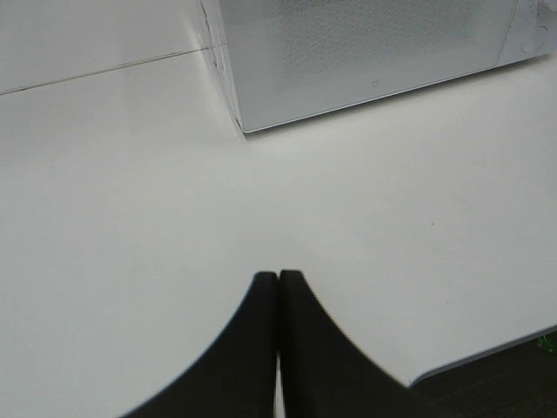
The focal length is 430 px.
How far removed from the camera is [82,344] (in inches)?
14.69

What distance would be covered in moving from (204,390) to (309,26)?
41.5cm

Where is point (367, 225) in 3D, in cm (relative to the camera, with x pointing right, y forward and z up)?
(9.1, 43.2, -3.6)

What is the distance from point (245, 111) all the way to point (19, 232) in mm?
278

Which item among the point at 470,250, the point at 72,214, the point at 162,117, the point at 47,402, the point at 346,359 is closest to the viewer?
the point at 346,359

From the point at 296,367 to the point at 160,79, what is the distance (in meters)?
0.63

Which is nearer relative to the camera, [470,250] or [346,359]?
[346,359]

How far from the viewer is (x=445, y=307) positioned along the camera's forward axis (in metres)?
0.37

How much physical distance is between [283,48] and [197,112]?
193mm

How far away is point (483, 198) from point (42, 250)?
457 mm

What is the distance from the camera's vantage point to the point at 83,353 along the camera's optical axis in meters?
0.37

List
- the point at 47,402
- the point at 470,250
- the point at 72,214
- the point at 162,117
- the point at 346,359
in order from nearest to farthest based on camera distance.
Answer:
the point at 346,359, the point at 47,402, the point at 470,250, the point at 72,214, the point at 162,117

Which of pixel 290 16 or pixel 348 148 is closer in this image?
pixel 290 16

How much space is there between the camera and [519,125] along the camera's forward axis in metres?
0.51

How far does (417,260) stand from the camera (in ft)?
1.31

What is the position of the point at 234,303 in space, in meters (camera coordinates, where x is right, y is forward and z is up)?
(-0.038, 0.387, -0.102)

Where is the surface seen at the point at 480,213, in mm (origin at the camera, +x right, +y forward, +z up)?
(203, 430, -24)

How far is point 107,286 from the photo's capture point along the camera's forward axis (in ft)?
1.35

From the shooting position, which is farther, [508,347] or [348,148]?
[348,148]

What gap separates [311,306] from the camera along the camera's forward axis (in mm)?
95

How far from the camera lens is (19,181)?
0.52m

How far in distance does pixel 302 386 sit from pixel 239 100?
438mm

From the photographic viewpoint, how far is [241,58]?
442 millimetres
